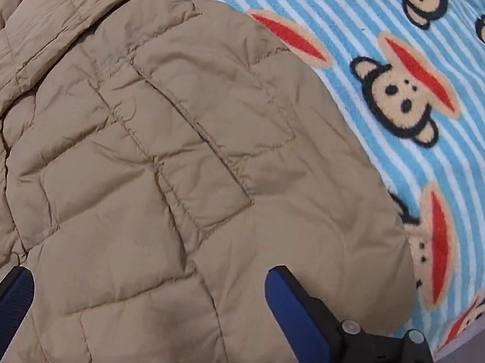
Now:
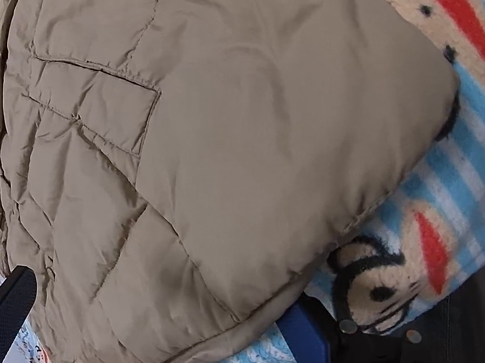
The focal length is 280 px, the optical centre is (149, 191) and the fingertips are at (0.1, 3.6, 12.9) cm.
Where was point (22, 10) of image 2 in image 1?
[144, 8]
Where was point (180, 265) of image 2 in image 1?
[208, 330]
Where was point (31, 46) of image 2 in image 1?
[132, 50]
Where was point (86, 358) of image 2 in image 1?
[28, 357]
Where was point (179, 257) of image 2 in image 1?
[210, 324]
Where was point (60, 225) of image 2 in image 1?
[72, 233]
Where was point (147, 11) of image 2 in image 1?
[280, 136]
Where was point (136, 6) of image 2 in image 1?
[273, 123]
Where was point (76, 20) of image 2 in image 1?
[204, 76]
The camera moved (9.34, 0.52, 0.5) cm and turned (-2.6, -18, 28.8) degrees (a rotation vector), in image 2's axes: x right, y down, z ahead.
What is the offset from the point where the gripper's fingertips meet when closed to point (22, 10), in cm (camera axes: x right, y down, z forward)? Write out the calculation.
Match in image 1: (144, 8)
Lens distortion: too large to triangulate
Depth ≈ 19.3 cm
Right of the camera ≈ -11.5 cm
Down from the camera ≈ -16.4 cm
From the fingertips = (right, down, depth) - fingertips = (-11.5, -16.4, 19.3) - (0.1, 3.6, 12.9) = (-11.6, -20.0, 6.4) cm
If I closed now, would that point be between the fingertips? no
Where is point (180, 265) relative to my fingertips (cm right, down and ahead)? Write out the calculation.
Match in image 1: (208, 330)
Lens distortion: too large to triangulate
Depth ≈ 12.1 cm
Right of the camera = (x - centre x) · depth / focal length = (180 - 149) · 12.1 / 280 = 1.3 cm
Down from the camera = (y - centre y) · depth / focal length = (265 - 191) · 12.1 / 280 = 3.2 cm
From the fingertips = (right, down, depth) - fingertips = (1.3, 3.2, 12.1) - (0.1, 3.6, 12.9) = (1.2, -0.4, -0.8) cm
If I closed now, would that point be between the fingertips? yes
